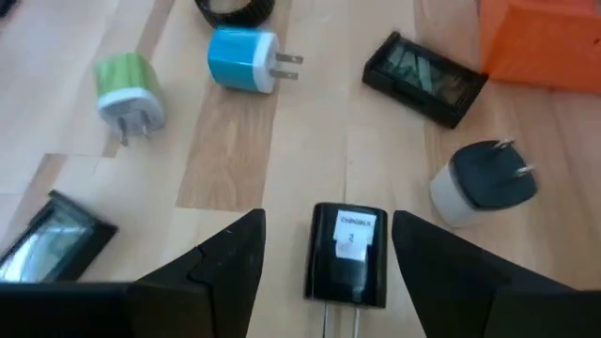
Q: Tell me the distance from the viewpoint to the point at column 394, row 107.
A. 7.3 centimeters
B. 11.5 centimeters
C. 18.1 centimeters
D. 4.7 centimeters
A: C. 18.1 centimeters
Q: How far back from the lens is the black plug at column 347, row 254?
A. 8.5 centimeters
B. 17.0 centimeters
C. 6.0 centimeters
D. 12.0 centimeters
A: D. 12.0 centimeters
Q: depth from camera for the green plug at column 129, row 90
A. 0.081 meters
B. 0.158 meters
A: B. 0.158 meters
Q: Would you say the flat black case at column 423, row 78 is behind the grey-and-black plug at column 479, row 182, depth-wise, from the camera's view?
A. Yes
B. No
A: A. Yes
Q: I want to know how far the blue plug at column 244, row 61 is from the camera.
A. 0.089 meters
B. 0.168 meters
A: B. 0.168 meters
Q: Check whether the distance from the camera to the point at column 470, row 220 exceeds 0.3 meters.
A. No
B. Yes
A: A. No
